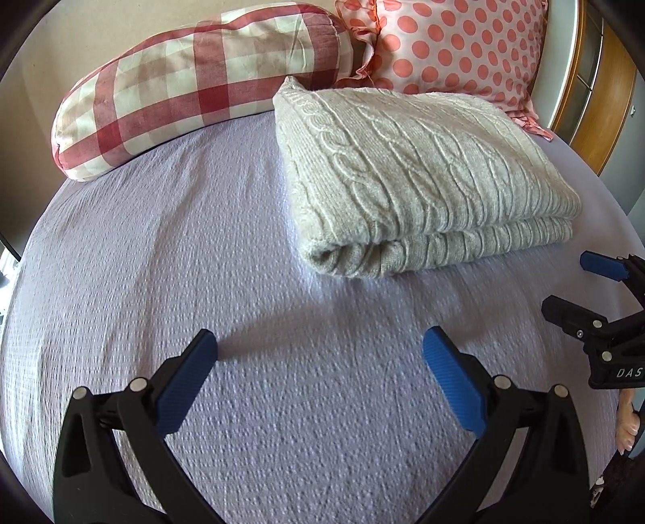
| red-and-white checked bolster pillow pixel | (194, 81) |
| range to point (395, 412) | 87 millimetres |
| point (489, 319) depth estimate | 108 millimetres |
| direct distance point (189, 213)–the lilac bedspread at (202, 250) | 39 millimetres |
